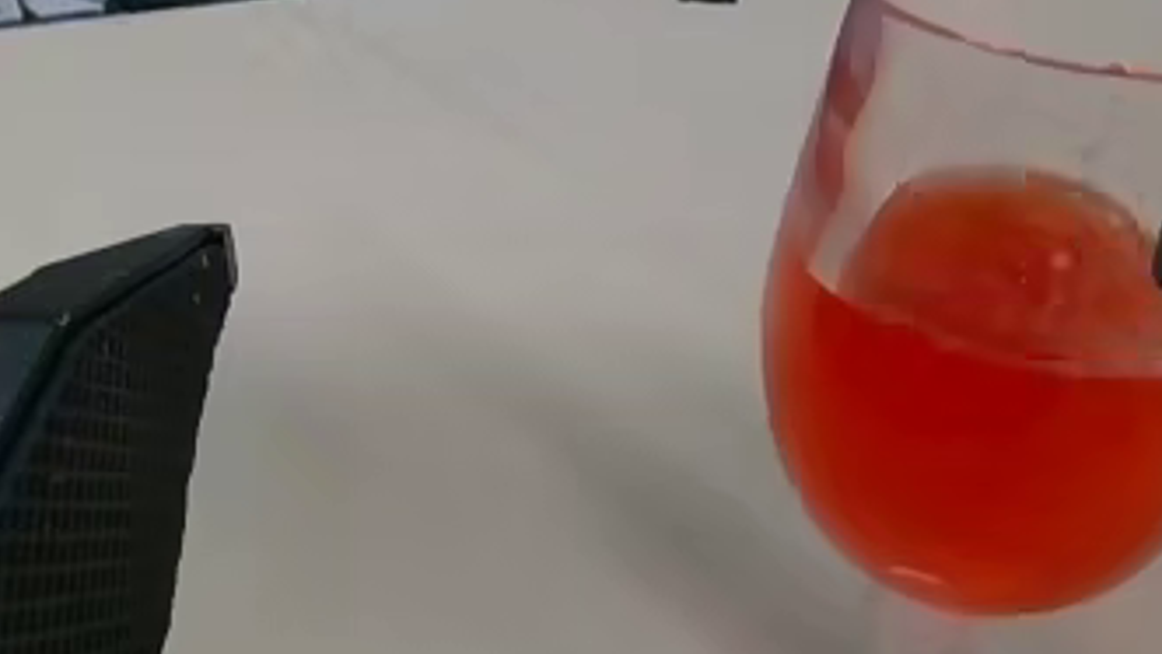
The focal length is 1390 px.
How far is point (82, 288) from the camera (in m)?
0.08
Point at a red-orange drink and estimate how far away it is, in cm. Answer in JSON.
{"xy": [992, 431], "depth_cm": 18.1}
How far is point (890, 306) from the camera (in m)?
0.19
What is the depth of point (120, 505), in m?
0.08
